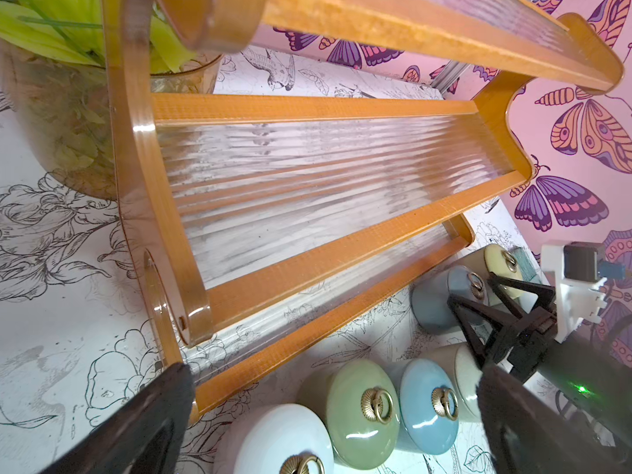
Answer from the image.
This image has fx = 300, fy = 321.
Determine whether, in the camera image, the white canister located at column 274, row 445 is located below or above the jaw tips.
below
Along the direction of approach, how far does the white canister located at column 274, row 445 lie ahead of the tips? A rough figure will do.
5 centimetres
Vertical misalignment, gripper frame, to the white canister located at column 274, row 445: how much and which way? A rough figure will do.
down: 14 centimetres
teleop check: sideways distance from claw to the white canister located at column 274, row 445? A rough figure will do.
left: 4 centimetres
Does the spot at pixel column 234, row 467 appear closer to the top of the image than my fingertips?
no
